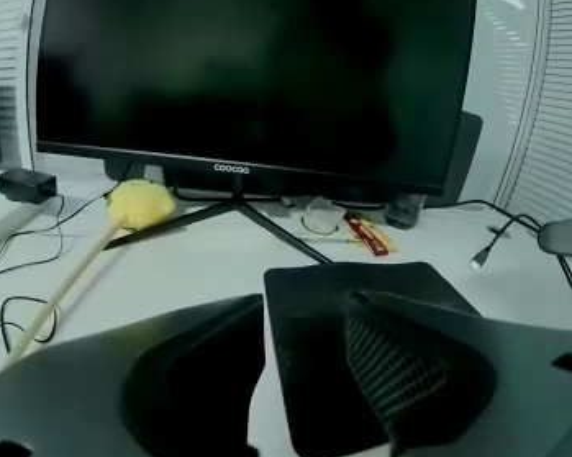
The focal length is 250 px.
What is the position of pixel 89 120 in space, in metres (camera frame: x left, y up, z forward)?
(0.259, 0.126, 0.254)

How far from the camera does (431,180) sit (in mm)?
318

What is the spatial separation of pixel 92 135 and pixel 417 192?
0.453 meters

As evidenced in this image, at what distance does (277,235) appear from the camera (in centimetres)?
36.4

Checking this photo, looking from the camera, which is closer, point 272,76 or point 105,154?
point 272,76

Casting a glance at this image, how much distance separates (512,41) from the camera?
0.368 m

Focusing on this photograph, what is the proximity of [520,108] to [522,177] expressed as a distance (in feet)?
0.672

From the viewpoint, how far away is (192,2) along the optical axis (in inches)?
7.75

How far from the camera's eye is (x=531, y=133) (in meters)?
0.478

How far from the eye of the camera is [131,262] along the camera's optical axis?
0.281m

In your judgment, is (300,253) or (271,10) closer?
(271,10)

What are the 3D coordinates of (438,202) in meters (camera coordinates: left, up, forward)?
(-0.367, 0.051, 0.530)

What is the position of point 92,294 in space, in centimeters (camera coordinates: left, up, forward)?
(20.3, -7.7, 23.1)

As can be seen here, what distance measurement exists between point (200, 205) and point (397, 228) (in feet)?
1.171

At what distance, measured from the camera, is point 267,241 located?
361 mm

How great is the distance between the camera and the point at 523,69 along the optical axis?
16.08 inches

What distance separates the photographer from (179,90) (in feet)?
0.811

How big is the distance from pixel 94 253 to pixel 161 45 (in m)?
0.249

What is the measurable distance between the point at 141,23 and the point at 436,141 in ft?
1.355

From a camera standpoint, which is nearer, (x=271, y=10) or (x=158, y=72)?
(x=271, y=10)

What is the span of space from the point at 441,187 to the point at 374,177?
0.116 metres
